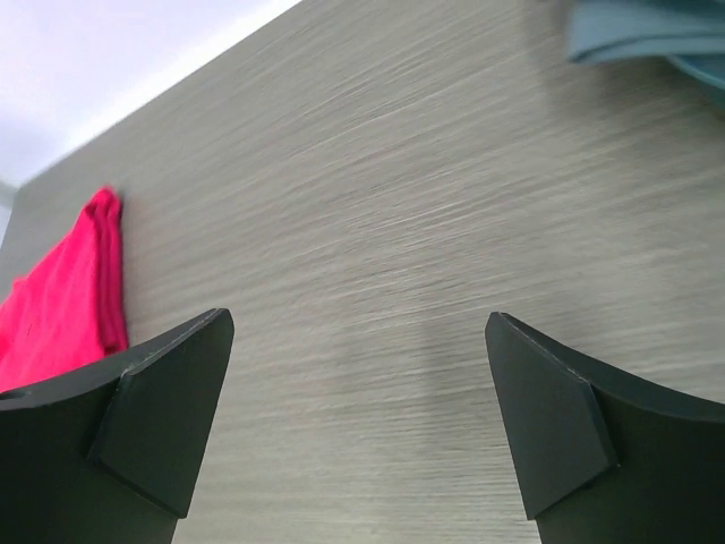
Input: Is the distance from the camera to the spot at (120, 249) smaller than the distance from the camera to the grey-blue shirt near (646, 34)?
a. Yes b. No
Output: b. No
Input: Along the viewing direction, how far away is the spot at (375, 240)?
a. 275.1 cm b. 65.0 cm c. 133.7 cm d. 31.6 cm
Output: d. 31.6 cm
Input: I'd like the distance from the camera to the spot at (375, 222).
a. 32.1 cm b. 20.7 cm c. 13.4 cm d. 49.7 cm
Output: a. 32.1 cm
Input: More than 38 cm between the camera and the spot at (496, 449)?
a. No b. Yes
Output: a. No
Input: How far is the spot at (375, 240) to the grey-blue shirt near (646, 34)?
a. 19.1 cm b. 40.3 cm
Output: a. 19.1 cm
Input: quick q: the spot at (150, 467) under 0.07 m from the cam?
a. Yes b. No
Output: b. No
